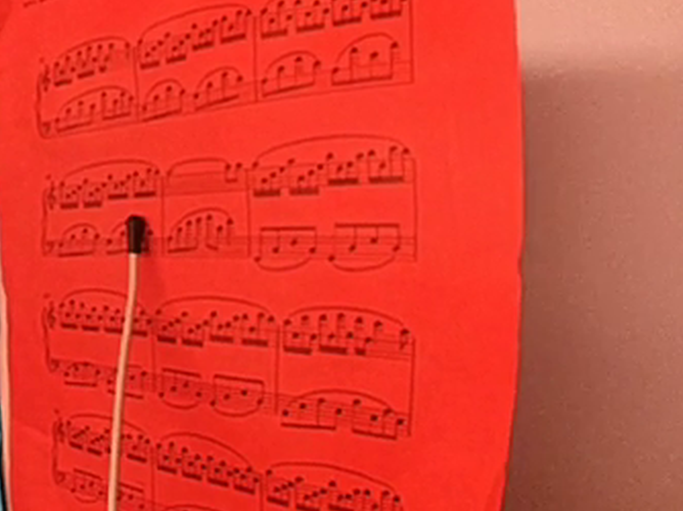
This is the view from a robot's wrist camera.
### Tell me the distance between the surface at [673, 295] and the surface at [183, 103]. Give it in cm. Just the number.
50.9

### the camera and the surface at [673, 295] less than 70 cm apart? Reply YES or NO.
YES

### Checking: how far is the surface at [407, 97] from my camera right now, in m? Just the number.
0.174

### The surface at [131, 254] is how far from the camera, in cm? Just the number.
21.9

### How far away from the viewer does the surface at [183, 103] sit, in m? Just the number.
0.212

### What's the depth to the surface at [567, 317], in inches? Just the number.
24.2

